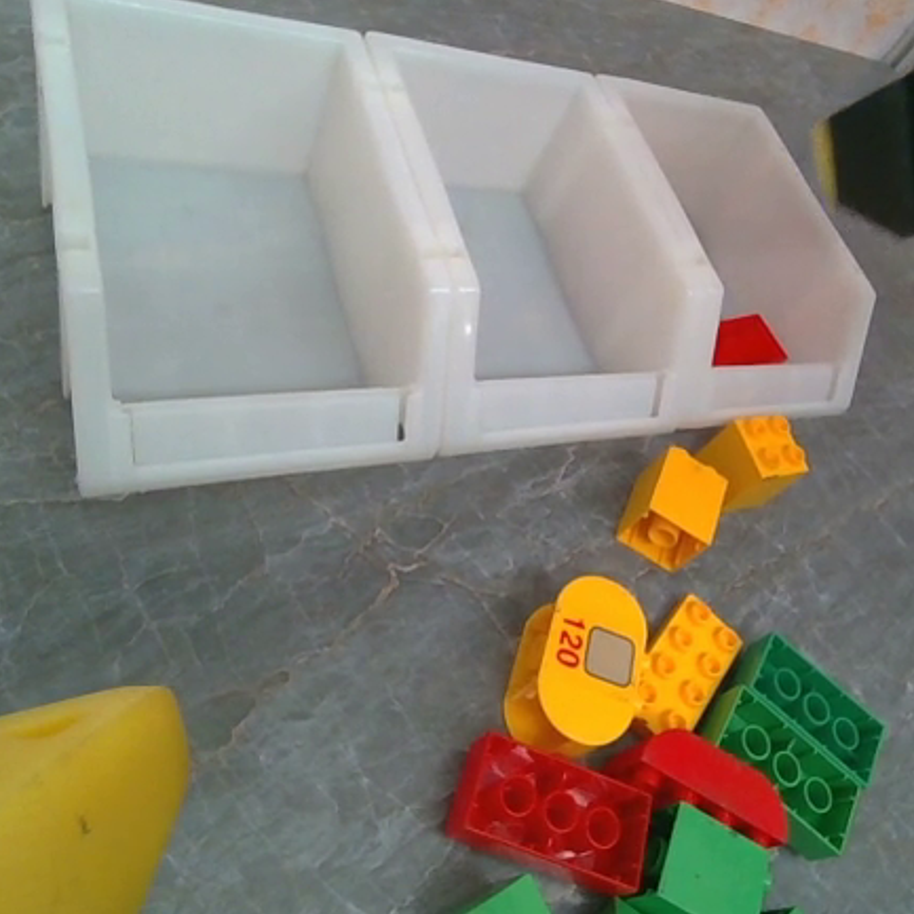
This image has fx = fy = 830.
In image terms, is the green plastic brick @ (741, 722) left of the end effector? no
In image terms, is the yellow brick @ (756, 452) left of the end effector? no
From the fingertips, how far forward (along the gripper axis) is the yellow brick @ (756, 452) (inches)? 10.7 inches from the fingertips.
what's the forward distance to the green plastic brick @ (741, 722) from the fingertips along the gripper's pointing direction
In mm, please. Close to 174 millimeters.
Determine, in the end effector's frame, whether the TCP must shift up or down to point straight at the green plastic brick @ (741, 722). Go down.
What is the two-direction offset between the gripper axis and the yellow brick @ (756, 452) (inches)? You'd move 3.1 inches right and 4.3 inches down.
